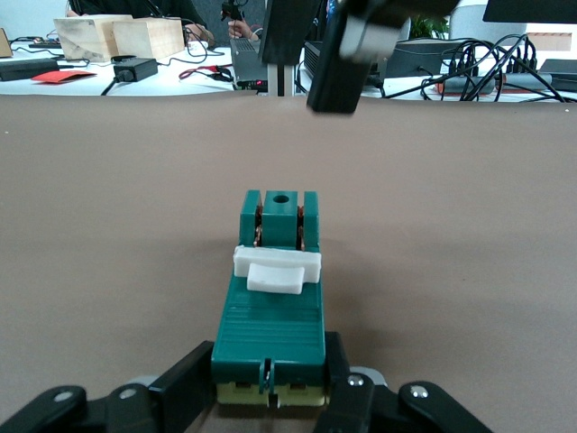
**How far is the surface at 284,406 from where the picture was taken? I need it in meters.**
Close to 0.138 meters.

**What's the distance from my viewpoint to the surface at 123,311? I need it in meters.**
Around 0.181 meters.

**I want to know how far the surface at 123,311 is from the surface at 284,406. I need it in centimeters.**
About 9.9 centimeters, straight-line.

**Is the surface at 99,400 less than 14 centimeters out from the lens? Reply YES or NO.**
YES.

